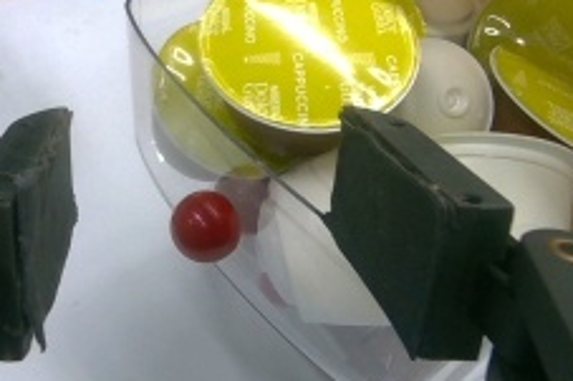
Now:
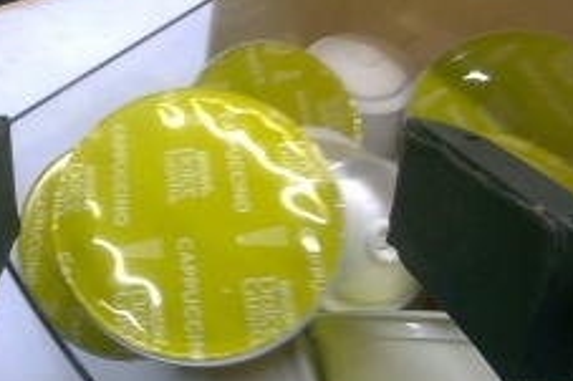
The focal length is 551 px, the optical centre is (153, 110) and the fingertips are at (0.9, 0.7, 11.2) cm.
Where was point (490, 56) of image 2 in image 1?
out of view
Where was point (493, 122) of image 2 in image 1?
[547, 45]
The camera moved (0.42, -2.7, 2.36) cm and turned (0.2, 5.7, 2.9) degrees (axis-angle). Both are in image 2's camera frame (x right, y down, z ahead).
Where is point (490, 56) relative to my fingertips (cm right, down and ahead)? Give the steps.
In image 1: out of view, so can't triangulate
Depth: about 15.5 cm
Right of the camera = (x - centre x) * depth / focal length = (490 - 153) * 15.5 / 551 = 9.5 cm
Down from the camera = (y - centre y) * depth / focal length = (56 - 110) * 15.5 / 551 = -1.5 cm
From the fingertips = (right, down, depth) - fingertips = (9.5, -1.5, 15.5) - (0.9, 0.7, 11.2) = (8.6, -2.2, 4.3) cm
Between the fingers? no
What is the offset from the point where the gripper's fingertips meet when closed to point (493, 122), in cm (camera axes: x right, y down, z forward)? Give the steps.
In image 1: (547, 45)
Lens distortion: small
With the camera's turn undone = (547, 45) rotated by (-0.2, -5.7, -2.9) degrees = (466, 34)
Shift in y = 34 - 122 = -88 px
Pixels from centre = 34 - 110 = -76 px
Depth = (focal length * move down - pixels from centre * move ahead) / shift = (551 * (-2.7) - (-76) * 2.36) / (-88) = (-1487.7 - (-179.36)) / (-88) = -1308.34 / (-88) = 14.9 cm
Right of the camera = (x - centre x) * depth / focal length = (493 - 153) * 14.9 / 551 = 9.2 cm
Down from the camera = (y - centre y) * depth / focal length = (122 - 110) * 14.9 / 551 = 0.3 cm
From the fingertips = (right, down, depth) - fingertips = (9.2, 0.3, 14.9) - (0.9, 0.7, 11.2) = (8.3, -0.4, 3.7) cm
Between the fingers? no
